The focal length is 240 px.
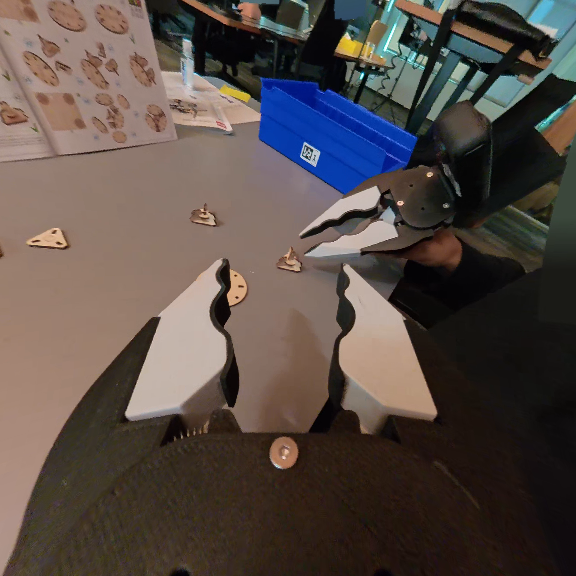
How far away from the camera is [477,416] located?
6.0 centimetres

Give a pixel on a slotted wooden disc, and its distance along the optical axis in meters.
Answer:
[237,288], 0.263 meters

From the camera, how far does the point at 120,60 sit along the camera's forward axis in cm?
33.0

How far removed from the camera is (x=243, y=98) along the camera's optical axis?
26.55 inches

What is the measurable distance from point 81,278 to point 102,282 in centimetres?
1.8

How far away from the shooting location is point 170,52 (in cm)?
299.3

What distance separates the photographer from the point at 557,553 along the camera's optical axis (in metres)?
0.127

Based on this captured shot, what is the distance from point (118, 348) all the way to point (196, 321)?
15.0 centimetres

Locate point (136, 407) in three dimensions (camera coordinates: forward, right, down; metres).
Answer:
(0.062, -0.039, 0.031)

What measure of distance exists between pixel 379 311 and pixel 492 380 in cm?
19.1

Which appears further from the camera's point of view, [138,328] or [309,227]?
[309,227]

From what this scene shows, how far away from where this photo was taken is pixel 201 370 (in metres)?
0.071

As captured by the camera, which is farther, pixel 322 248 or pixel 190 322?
pixel 322 248

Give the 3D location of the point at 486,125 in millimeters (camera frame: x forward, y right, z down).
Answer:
(166, 136, -111)

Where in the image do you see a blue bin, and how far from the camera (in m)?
(327, 137), 0.437 m

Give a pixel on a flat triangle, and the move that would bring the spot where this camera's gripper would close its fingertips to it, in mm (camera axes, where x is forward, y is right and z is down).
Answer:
[47,239], offset (79, -231, -32)

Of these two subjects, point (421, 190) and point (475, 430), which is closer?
point (475, 430)

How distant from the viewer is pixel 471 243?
2.259 metres

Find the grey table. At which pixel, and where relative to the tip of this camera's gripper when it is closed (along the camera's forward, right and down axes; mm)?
[124,193], offset (154, -207, -106)

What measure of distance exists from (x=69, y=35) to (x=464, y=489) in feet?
1.660

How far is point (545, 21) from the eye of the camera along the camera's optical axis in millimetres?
3973

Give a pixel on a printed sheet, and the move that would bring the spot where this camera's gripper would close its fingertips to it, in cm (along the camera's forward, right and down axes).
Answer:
[78,78], offset (14.9, -26.2, -24.8)
